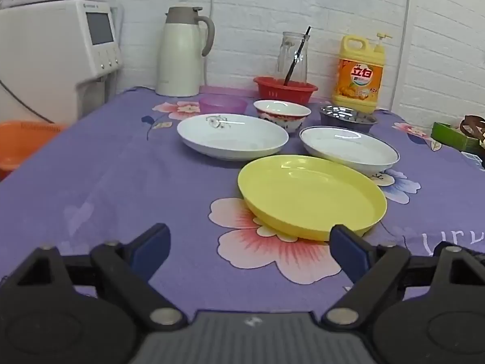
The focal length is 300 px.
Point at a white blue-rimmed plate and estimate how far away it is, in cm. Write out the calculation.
Location: (349, 149)
Edges: (301, 131), (394, 164)
Apparent size = √((394 − 301)² + (164 − 131)²) = 99 px
Actual size ≈ 17.2 cm
Depth = focal length × actual size / apparent size = 300 × 17.2 / 99 = 52.1 cm
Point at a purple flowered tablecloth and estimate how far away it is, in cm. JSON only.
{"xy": [105, 177], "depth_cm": 34.7}
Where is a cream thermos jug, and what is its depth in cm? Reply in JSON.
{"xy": [181, 52], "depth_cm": 77.1}
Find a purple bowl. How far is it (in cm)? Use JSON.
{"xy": [222, 104], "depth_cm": 58.2}
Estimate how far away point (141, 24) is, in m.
0.85
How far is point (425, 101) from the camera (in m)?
1.02
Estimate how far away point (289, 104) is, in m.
0.63
